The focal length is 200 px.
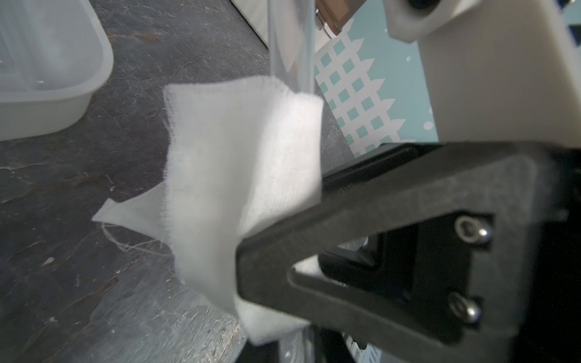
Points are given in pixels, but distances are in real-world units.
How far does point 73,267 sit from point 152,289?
0.053 m

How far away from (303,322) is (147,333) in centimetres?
16.0

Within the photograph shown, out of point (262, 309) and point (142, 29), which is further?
point (142, 29)

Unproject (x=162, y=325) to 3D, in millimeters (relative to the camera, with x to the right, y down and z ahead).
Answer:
(-105, 113, 163)

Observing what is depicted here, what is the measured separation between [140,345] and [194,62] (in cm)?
30.8

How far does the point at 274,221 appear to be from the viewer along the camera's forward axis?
0.061 metres

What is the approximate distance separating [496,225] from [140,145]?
25.5 centimetres

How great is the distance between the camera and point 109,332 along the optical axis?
142mm

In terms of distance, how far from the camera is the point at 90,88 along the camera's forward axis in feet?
0.440

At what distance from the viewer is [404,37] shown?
0.077 m

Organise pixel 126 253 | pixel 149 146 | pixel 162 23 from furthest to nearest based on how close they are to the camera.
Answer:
pixel 162 23, pixel 149 146, pixel 126 253

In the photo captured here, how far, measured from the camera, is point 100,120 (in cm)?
18.5

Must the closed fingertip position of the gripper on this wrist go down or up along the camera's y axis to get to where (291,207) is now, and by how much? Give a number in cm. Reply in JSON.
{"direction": "up", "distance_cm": 4.1}

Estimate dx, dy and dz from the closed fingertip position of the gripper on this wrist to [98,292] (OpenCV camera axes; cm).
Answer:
(-14.0, 2.8, 5.0)

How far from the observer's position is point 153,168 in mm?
202

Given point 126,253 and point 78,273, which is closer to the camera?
point 78,273

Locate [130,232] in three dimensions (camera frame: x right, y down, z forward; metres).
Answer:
(-0.137, 0.045, 0.171)

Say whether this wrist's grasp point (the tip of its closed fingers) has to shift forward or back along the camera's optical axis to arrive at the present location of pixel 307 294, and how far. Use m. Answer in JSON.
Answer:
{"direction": "back", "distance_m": 0.039}

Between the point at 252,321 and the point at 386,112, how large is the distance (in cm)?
62.3

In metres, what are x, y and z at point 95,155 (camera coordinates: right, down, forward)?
(-0.169, -0.016, 0.173)

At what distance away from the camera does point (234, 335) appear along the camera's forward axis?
198 millimetres

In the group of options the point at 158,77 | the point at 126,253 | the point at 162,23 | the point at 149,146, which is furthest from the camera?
the point at 162,23

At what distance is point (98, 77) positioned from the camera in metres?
0.139

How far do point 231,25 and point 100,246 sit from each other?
408 mm

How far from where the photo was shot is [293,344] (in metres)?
0.069

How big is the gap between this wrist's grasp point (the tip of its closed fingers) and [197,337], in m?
0.142
